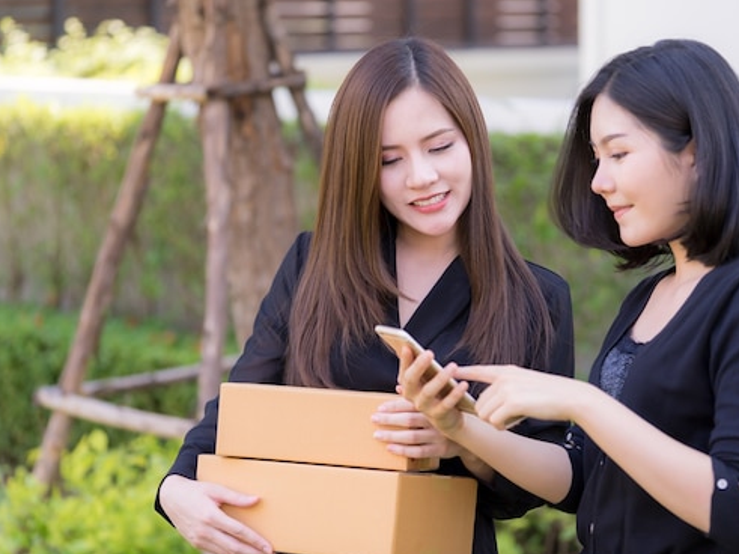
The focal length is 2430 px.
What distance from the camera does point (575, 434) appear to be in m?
3.80

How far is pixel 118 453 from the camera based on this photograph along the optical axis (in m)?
7.07

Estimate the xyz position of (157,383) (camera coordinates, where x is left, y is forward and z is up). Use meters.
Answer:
(0.69, 7.86, -0.34)

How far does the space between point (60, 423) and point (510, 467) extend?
3921mm

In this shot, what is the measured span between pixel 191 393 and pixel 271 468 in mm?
5539

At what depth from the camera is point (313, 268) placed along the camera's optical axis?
12.9 feet

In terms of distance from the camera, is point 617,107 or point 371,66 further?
point 371,66

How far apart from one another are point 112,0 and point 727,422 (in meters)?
18.5

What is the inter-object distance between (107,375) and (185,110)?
44.8 inches

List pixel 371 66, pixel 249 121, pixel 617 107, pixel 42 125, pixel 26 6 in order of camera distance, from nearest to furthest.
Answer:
pixel 617 107, pixel 371 66, pixel 249 121, pixel 42 125, pixel 26 6

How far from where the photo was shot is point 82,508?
6835mm

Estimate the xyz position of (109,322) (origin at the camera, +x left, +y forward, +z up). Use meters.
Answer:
(1.11, 10.35, -0.20)

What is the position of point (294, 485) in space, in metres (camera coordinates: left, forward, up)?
(0.11, 3.58, -0.31)

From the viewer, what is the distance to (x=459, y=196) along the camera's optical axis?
3.82 m

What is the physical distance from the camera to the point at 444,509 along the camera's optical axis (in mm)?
3572

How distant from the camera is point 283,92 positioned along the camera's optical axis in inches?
425

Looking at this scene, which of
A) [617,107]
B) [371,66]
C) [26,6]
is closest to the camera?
[617,107]

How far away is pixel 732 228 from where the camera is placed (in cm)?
309

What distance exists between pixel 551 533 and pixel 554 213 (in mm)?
3743

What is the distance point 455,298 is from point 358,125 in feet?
1.17

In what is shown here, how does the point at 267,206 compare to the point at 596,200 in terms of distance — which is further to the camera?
the point at 267,206

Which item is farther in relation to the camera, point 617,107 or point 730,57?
point 730,57

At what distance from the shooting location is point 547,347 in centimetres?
389
